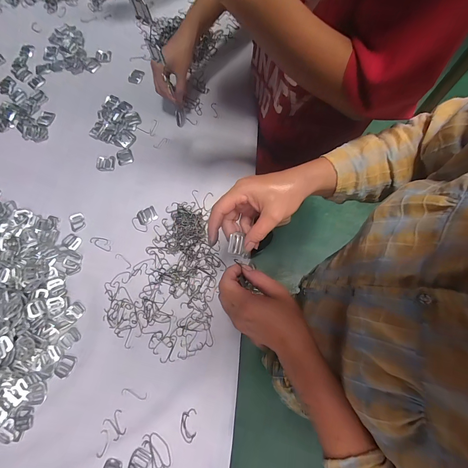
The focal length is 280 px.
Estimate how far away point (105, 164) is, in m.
0.549
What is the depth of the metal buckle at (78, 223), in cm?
52.2
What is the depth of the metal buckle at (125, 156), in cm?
55.7
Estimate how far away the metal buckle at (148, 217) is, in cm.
51.7
